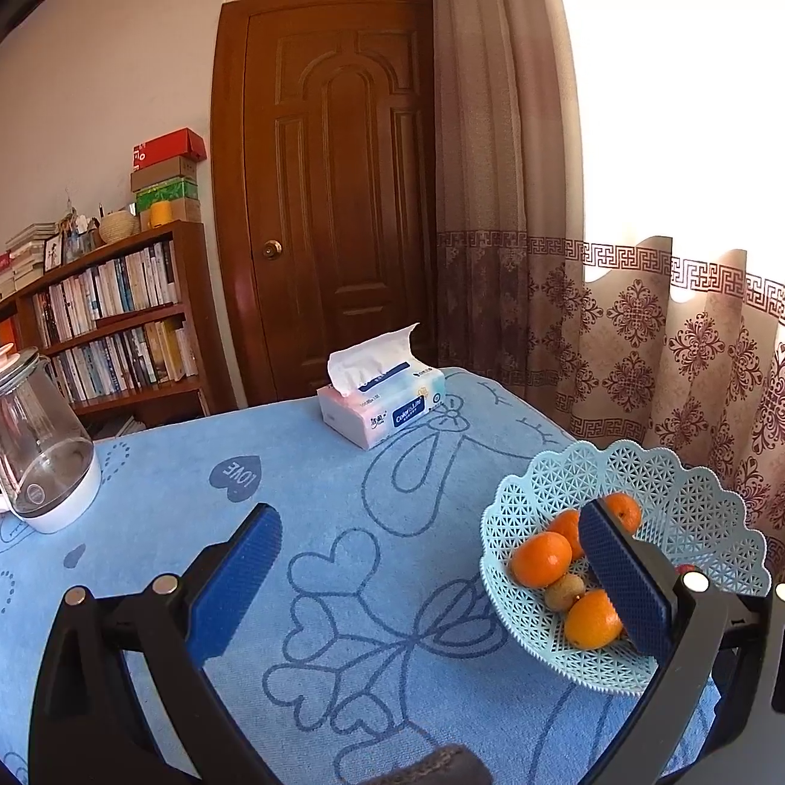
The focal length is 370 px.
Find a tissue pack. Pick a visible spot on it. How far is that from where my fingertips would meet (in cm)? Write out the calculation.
Where the fingertips would meet: at (428, 494), depth ≈ 13.1 cm
Tissue pack: at (381, 388), depth ≈ 40.8 cm
Ahead = object depth - fingertip depth = 40.8 - 13.1 = 27.7 cm
Right of the fingertips ≈ -5.2 cm
Down from the fingertips ≈ -4.5 cm
Straight-line distance = sqrt(ahead^2 + right^2 + down^2) = sqrt(27.7^2 + (-5.2)^2 + (-4.5)^2) = 28.5 cm
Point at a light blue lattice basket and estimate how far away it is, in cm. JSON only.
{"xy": [697, 522], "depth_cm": 23.5}
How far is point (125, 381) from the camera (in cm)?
102.8
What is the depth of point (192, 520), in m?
0.289
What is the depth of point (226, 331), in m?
1.239
